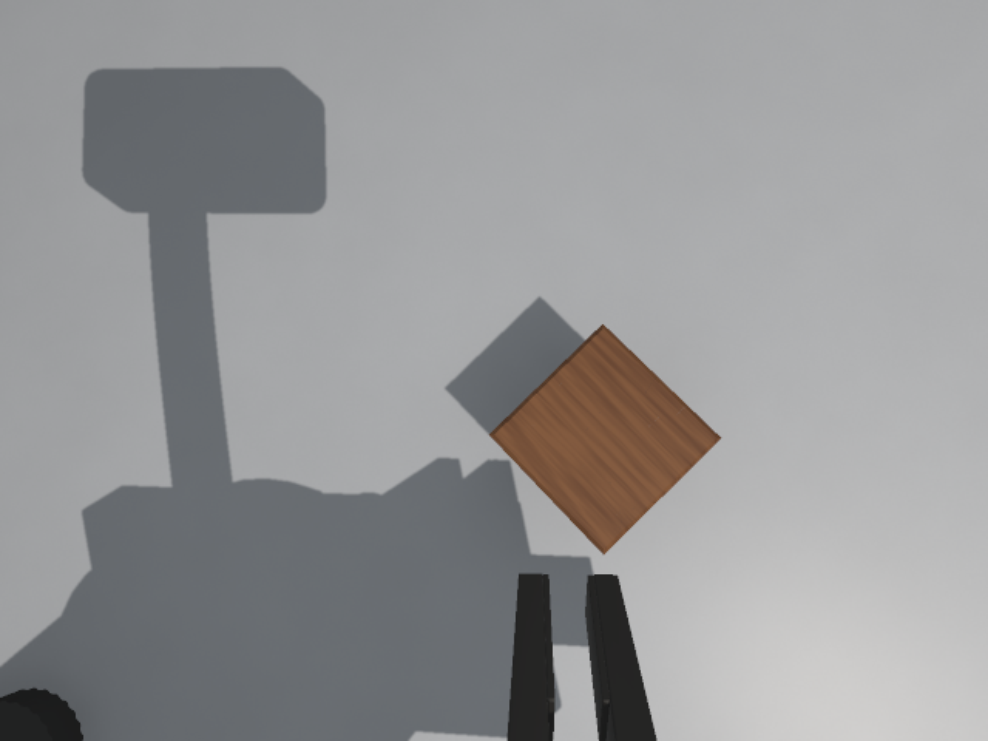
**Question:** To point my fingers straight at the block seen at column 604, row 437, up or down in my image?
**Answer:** Up.

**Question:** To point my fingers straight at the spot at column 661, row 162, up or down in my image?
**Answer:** Up.

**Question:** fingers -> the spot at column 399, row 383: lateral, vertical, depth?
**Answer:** Left by 4.8 centimetres, up by 0.7 centimetres and forward by 8.0 centimetres.

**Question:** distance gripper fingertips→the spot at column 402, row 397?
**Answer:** 9.1 centimetres.

